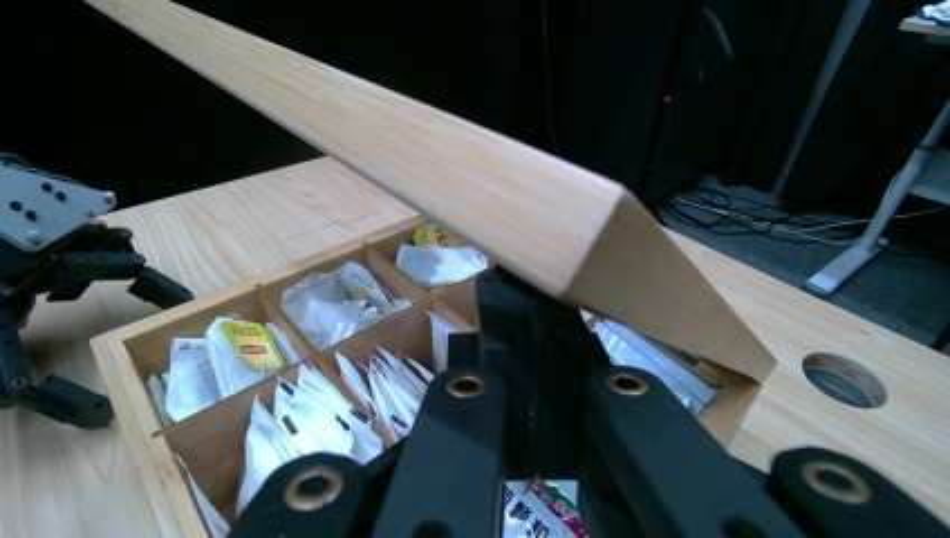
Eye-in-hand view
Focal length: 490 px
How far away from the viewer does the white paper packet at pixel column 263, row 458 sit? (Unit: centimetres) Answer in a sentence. From where the picture was taken, the white paper packet at pixel column 263, row 458 is about 19.2 centimetres away.
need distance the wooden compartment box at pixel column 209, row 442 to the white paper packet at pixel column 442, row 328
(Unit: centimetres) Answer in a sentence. Going straight from the wooden compartment box at pixel column 209, row 442 to the white paper packet at pixel column 442, row 328 covers 11.9 centimetres.
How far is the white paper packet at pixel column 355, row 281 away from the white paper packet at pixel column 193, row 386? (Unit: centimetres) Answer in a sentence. The white paper packet at pixel column 355, row 281 and the white paper packet at pixel column 193, row 386 are 9.9 centimetres apart.
